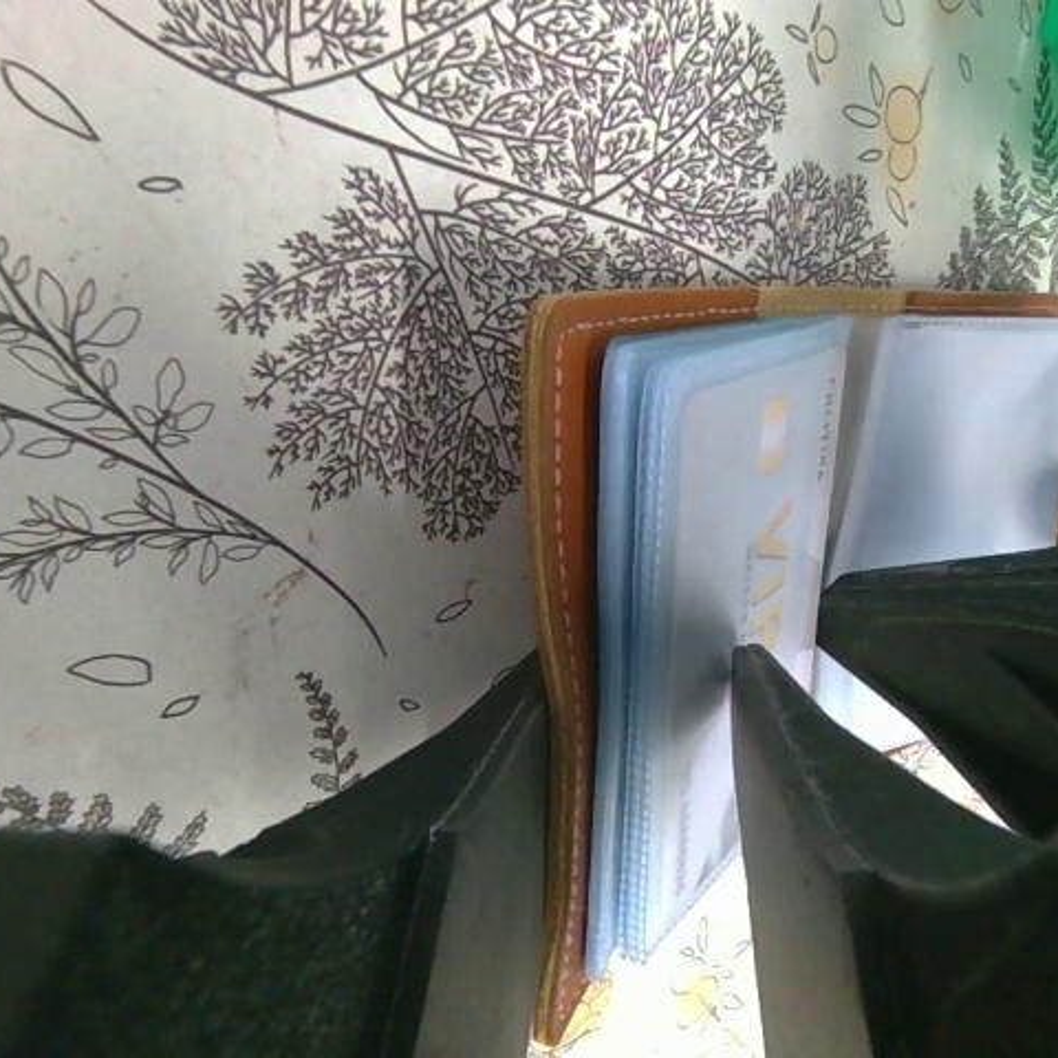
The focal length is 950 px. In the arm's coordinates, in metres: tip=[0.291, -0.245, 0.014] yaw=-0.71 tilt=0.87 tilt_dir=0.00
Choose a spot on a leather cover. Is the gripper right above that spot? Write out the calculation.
Leather cover: at (578, 320)
Where the gripper would land: (649, 658)
Error right in the picture ≈ -0.020 m
Error up in the picture ≈ 0.054 m
Picture right, in the arm's axes = (cos(yaw), sin(yaw)) = (cos(-0.71), sin(-0.71)) = (0.758, -0.652)
Picture up, in the arm's axes = (-sin(yaw), cos(yaw)) = (0.652, 0.758)
Move = error right × picture right + error up × picture up = -0.020 × (0.758, -0.652) + 0.054 × (0.652, 0.758) = (0.020, 0.054) m
New position = tip + move = (0.291, -0.245) + (0.020, 0.054) = (0.311, -0.191) m
Length of the move = √(0.020² + 0.054²) = 0.058 m
Lined up (within 0.02 m)? 0.058 ≥ 0.02, so no
